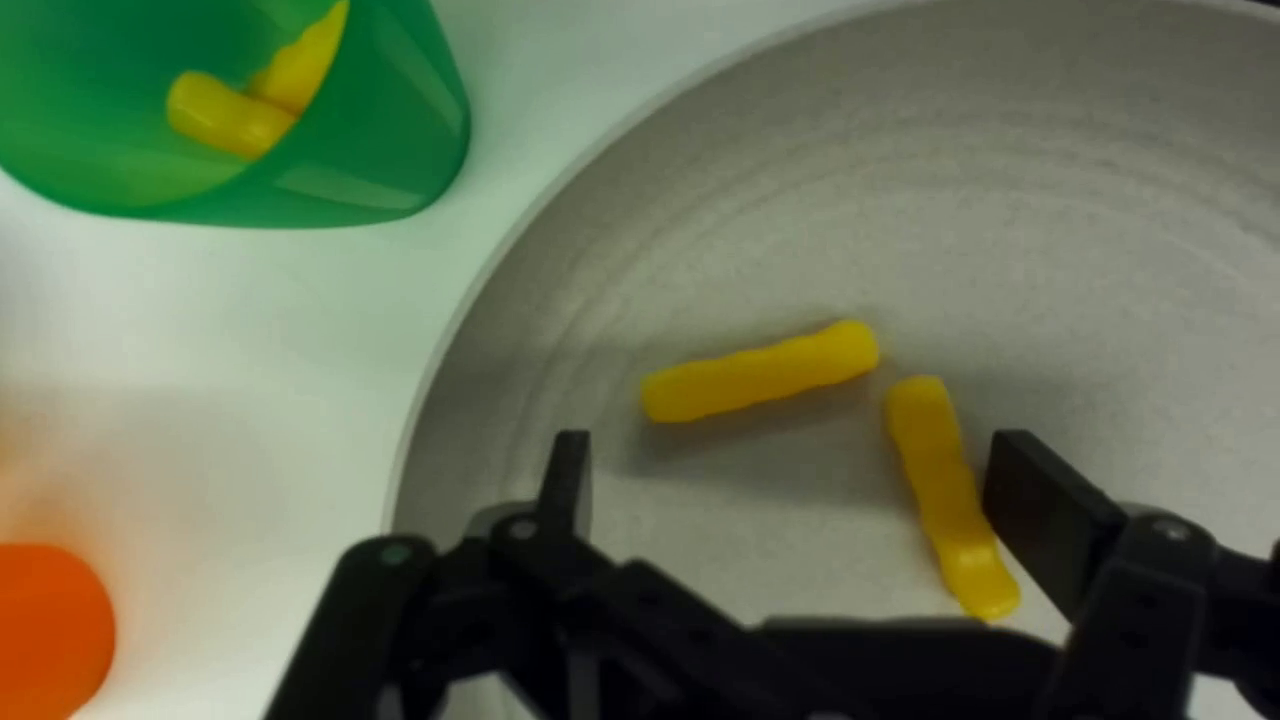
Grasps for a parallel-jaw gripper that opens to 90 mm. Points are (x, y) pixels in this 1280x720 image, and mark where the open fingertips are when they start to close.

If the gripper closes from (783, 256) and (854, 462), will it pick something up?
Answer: Yes

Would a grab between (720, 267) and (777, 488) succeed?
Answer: Yes

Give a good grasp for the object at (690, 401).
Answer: [[739, 304], [777, 447]]

